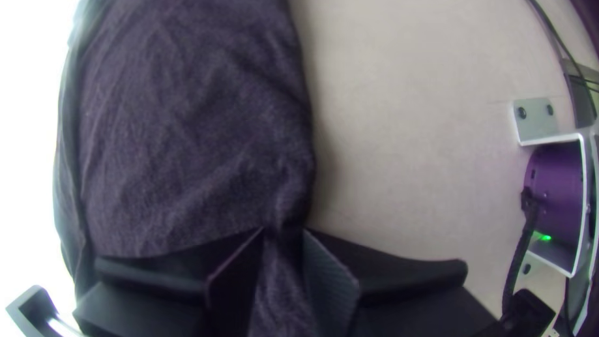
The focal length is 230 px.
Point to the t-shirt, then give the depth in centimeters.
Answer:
[191,124], 13.1 centimeters

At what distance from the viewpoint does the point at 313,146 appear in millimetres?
113

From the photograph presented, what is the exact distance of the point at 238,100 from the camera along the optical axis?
12.4cm

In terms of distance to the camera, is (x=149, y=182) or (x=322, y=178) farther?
(x=149, y=182)

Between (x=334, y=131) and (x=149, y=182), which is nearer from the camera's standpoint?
(x=334, y=131)

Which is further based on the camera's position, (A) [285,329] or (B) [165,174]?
(B) [165,174]

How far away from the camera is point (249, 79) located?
12.2cm

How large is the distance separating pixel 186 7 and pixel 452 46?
0.655 feet

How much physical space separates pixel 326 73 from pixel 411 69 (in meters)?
0.047

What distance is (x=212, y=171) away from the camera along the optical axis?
0.415ft

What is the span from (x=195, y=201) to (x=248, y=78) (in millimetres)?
81

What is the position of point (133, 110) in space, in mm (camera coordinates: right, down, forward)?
(-139, -51, 147)

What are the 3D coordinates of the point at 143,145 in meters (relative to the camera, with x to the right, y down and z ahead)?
(-0.119, -0.019, 0.141)

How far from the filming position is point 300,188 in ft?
0.368

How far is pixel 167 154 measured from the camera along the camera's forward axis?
0.135 meters

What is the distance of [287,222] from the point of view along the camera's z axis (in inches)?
4.47

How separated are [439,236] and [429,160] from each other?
1.57 inches

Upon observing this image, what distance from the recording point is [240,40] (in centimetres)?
12.4
